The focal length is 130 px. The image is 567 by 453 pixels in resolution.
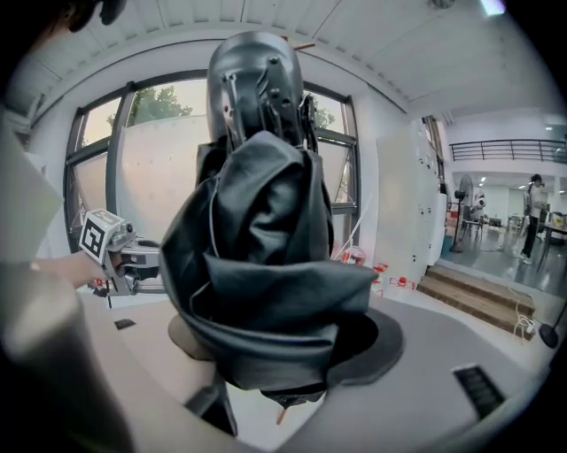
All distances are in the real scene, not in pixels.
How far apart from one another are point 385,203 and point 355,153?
0.690 metres

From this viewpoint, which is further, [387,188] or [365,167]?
[365,167]

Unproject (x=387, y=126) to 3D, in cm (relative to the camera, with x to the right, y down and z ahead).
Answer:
(104.4, -98.5, 97.8)

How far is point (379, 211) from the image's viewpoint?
4.088 ft

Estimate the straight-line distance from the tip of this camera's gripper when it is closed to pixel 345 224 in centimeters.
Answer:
178.6

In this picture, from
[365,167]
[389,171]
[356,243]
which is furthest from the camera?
[356,243]

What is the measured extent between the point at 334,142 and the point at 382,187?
722mm

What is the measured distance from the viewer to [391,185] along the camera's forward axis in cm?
108.5

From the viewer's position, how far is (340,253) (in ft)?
5.622

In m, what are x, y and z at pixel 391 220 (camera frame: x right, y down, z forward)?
(1.061, -0.032, 1.131)

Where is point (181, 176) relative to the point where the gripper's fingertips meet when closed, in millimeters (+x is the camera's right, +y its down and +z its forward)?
(-882, -462, 846)

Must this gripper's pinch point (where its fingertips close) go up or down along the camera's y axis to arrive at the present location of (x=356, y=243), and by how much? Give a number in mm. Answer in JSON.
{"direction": "down", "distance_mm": 197}

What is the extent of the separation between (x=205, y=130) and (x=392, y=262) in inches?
86.06

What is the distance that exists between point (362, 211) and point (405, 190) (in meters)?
0.543

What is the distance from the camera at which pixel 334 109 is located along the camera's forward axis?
4.567ft

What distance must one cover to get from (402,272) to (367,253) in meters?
0.457

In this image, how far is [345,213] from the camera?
1499mm

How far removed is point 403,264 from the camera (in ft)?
3.343

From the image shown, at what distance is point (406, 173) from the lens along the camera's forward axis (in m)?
0.925

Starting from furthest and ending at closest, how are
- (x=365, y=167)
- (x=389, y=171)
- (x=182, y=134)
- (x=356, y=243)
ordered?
1. (x=356, y=243)
2. (x=365, y=167)
3. (x=389, y=171)
4. (x=182, y=134)

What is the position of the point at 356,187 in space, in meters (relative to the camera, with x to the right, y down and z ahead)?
(0.853, -0.437, 1.448)

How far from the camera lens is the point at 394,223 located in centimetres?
109.8

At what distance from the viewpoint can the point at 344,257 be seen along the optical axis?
143.2cm

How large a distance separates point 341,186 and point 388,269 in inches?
45.38

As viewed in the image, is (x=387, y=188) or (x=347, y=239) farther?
(x=347, y=239)

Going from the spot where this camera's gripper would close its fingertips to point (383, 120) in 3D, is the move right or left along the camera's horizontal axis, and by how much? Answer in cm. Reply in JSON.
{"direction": "right", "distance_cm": 103.4}

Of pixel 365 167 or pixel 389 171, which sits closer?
pixel 389 171
